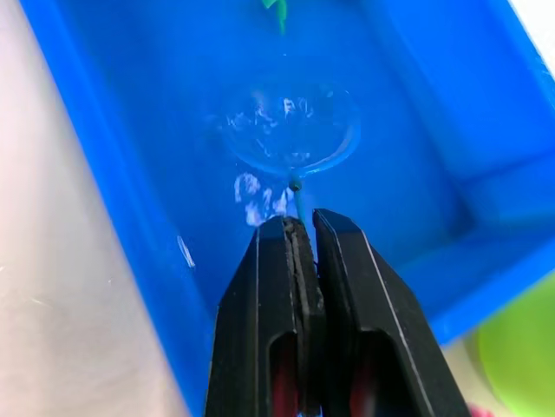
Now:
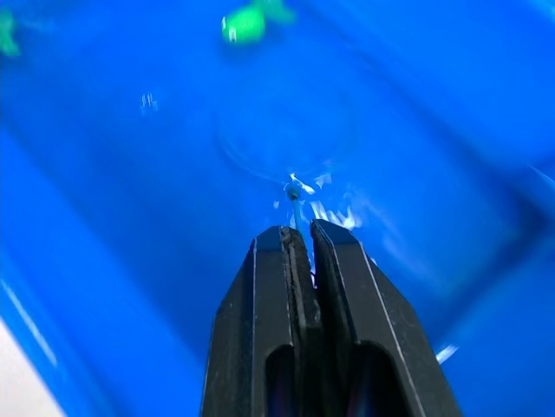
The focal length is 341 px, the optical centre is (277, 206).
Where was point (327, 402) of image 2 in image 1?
on the gripper
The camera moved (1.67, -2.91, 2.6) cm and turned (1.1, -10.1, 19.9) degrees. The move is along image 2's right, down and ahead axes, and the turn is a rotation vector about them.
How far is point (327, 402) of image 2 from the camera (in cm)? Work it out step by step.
Match in image 1: it moves with the camera, so can't triangulate
Depth ≈ 6.2 cm
